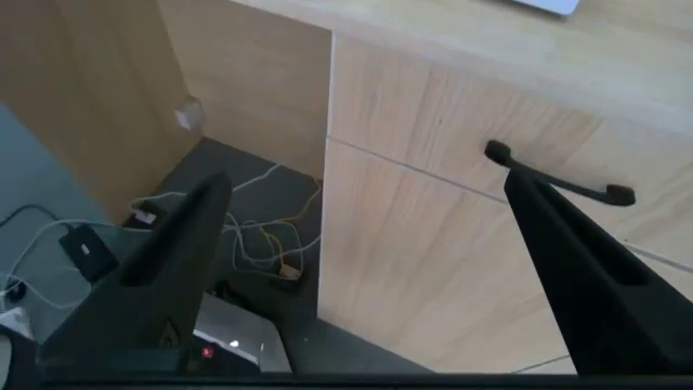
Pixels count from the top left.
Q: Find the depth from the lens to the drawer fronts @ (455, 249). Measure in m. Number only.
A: 0.476
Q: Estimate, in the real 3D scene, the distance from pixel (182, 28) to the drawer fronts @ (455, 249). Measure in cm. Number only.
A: 104.7
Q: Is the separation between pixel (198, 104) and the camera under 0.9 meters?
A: No.
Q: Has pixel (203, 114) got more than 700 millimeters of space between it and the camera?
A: Yes.
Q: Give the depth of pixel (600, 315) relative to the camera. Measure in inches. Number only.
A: 3.0
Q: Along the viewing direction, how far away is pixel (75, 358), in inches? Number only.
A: 2.3
